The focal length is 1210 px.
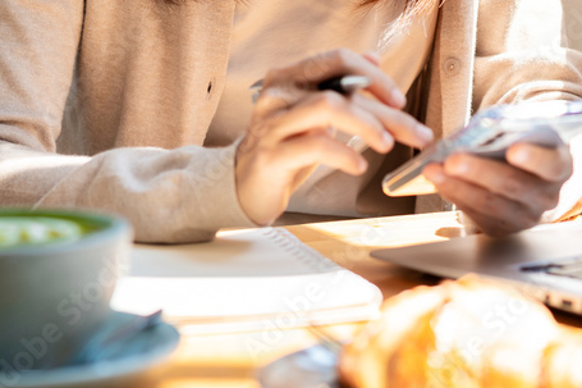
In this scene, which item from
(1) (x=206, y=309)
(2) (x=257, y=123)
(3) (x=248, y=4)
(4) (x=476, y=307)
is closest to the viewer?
(4) (x=476, y=307)

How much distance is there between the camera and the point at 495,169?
2.87ft

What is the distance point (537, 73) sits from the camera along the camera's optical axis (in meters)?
1.24

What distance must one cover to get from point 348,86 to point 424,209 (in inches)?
23.5

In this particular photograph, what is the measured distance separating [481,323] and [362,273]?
33 cm

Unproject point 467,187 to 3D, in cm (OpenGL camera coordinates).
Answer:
(13, 0, -88)

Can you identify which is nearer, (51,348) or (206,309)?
(51,348)

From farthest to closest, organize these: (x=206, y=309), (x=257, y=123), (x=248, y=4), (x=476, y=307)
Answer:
(x=248, y=4), (x=257, y=123), (x=206, y=309), (x=476, y=307)

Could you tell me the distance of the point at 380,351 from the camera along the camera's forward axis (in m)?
0.52

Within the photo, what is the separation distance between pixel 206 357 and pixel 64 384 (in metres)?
0.13

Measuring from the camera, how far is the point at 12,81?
43.0 inches

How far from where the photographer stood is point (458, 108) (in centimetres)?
129

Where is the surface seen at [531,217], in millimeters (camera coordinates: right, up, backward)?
(179, -17, -896)

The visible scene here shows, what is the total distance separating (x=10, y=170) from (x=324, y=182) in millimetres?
455

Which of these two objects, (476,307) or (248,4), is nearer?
(476,307)

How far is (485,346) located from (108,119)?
867 millimetres

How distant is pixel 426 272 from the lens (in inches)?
32.0

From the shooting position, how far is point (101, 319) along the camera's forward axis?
1.88ft

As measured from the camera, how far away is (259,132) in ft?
2.80

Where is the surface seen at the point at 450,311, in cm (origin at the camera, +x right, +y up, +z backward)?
(7, -5, -52)

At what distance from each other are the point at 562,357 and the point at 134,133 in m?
0.83

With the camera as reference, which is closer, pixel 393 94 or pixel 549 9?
pixel 393 94

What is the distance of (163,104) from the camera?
4.16ft
